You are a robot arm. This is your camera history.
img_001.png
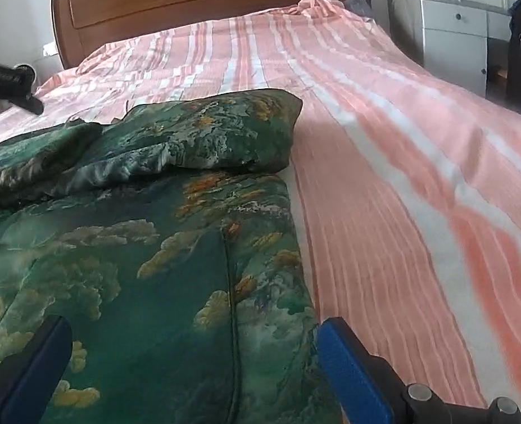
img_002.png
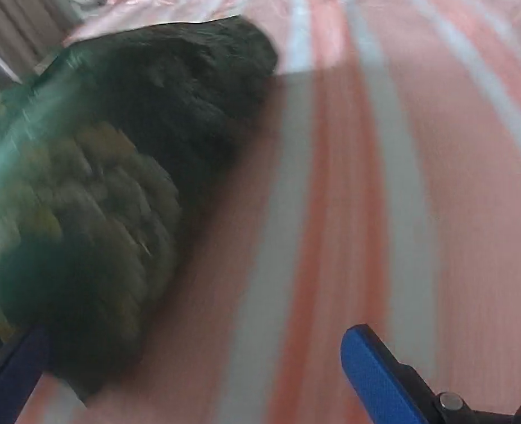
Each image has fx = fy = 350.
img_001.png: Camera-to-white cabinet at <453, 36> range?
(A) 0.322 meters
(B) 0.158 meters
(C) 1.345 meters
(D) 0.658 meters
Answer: (C) 1.345 meters
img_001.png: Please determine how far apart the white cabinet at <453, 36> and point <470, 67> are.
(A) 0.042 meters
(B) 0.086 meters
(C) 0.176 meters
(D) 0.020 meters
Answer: (C) 0.176 meters
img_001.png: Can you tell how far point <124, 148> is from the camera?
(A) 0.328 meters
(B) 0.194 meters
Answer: (A) 0.328 meters
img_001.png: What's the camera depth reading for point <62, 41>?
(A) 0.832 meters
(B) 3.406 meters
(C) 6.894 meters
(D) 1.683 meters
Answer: (D) 1.683 meters
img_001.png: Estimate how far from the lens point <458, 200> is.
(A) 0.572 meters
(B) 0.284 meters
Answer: (B) 0.284 meters
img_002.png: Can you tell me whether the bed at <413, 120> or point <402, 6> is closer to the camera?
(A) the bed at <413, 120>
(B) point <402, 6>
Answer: (A) the bed at <413, 120>
